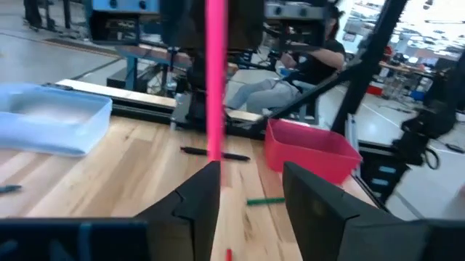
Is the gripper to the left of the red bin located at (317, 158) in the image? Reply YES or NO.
YES

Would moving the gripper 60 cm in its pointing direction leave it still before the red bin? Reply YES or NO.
NO

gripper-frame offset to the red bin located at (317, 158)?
right by 15.4 cm / down by 15.3 cm / forward by 32.6 cm

